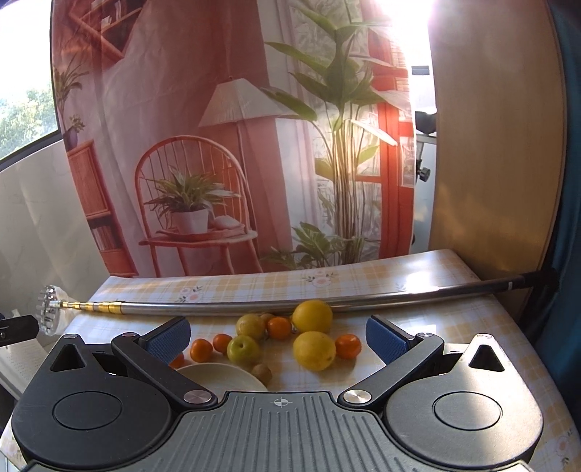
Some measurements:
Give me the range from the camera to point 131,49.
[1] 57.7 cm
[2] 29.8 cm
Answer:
[1]
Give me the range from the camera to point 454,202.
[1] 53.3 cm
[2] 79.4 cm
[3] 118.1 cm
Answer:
[1]
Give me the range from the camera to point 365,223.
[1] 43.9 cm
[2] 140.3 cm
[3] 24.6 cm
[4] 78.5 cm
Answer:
[4]
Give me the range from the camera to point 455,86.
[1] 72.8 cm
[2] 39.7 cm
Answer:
[2]
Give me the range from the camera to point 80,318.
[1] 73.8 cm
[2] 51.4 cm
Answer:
[2]
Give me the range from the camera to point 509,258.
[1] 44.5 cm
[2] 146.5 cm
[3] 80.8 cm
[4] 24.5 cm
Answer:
[1]
